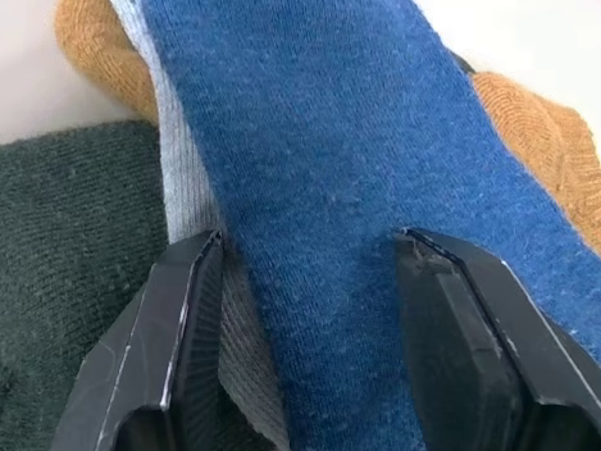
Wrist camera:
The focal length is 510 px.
camera range to the blue sock at (333, 118)	103 millimeters
the point at (422, 315) to the blue sock at (333, 118) straight line	44 millimeters
estimated depth of the point at (285, 4)	101 millimeters
